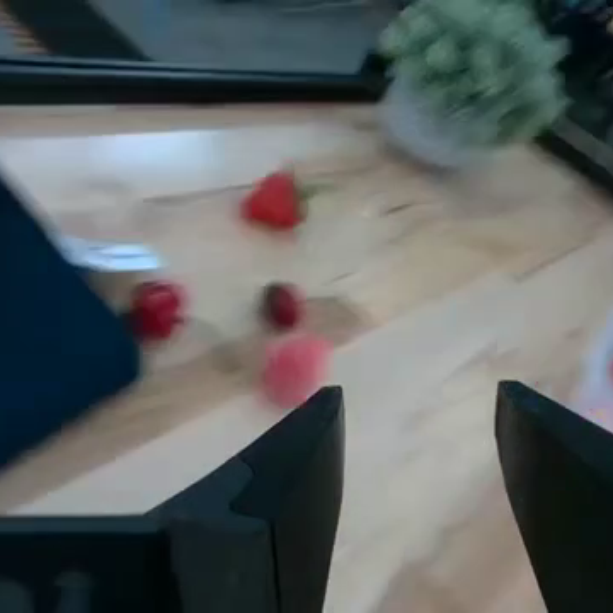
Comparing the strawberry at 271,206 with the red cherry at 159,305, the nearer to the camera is the red cherry.
